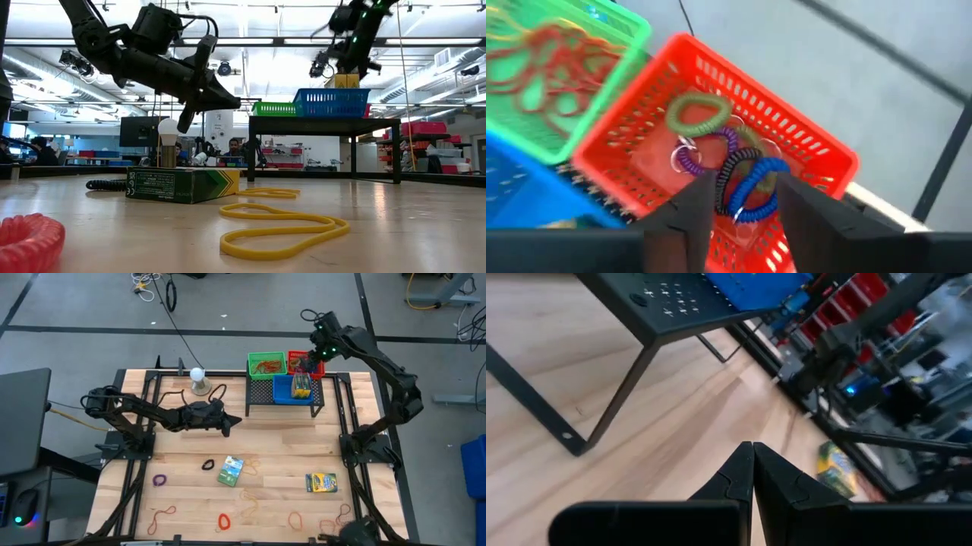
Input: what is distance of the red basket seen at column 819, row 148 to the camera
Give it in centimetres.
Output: 17.3
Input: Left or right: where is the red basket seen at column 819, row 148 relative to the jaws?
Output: right
